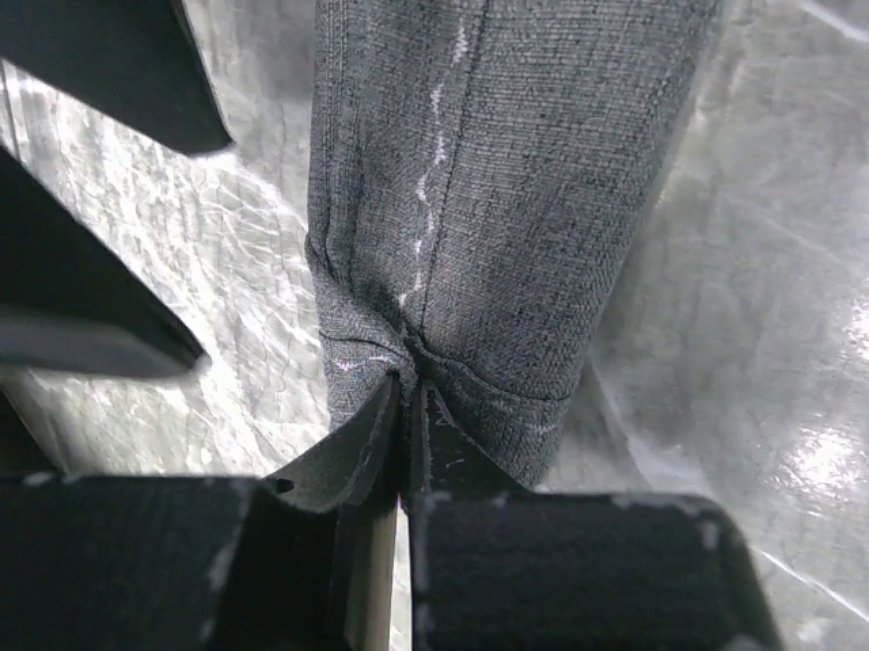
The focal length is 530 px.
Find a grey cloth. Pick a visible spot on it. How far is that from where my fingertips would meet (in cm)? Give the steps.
Where the fingertips would meet: pixel (411, 392), depth ≈ 14.9 cm
Grey cloth: pixel (490, 141), depth ≈ 12.5 cm
Forward = object depth - fingertip depth = 12.5 - 14.9 = -2.4 cm
Right of the fingertips ≈ 2.0 cm
Down from the fingertips ≈ -6.2 cm
Total distance = sqrt(forward^2 + right^2 + down^2) = sqrt((-2.4)^2 + 2.0^2 + (-6.2)^2) = 6.9 cm
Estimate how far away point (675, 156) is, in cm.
11.6
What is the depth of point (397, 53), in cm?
12.9
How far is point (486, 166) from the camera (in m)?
0.127
